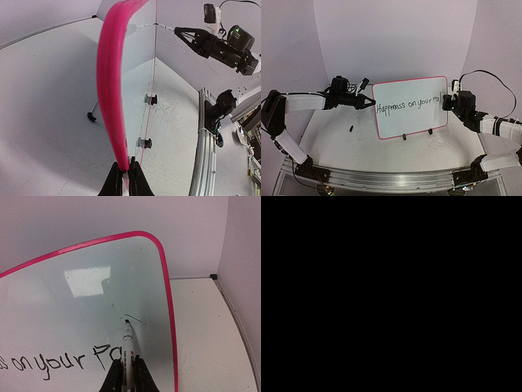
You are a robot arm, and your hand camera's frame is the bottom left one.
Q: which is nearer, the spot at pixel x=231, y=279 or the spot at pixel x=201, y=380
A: Pretty sure it's the spot at pixel x=201, y=380.
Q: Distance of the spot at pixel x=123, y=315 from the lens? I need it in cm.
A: Looks like 15.3 cm.
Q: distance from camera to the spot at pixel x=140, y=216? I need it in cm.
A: Depth: 39.4 cm.
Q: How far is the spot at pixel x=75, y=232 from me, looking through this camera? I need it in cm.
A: The spot at pixel x=75, y=232 sits about 44.0 cm away.
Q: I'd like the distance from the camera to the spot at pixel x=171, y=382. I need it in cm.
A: The camera is 16.8 cm from the spot at pixel x=171, y=382.
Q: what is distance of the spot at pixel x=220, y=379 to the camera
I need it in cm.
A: Around 22.9 cm.
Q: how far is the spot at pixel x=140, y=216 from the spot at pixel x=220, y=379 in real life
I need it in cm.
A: Estimated: 49.5 cm.
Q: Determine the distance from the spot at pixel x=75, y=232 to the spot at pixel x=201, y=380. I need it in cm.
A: ~57.2 cm
